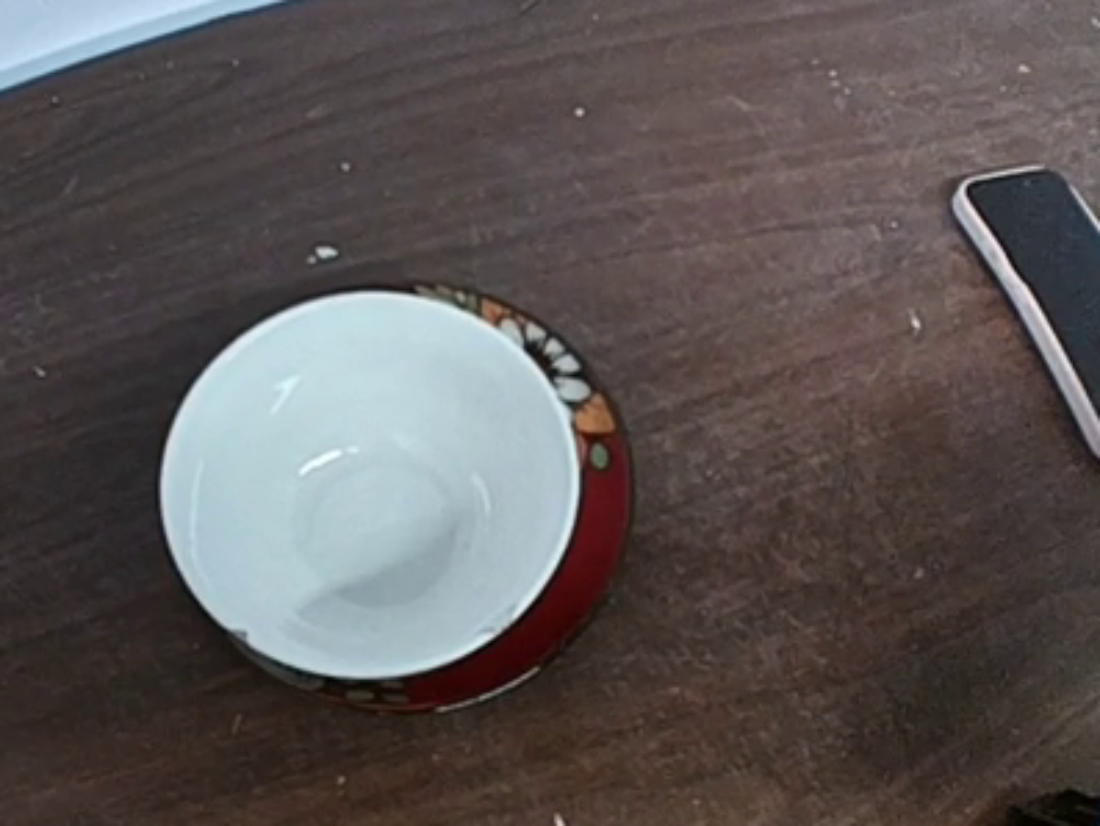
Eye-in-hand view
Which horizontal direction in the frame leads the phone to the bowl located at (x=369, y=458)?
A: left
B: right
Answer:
A
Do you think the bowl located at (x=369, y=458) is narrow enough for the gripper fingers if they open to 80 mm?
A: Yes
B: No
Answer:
B
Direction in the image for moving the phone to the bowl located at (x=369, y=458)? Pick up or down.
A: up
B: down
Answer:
B
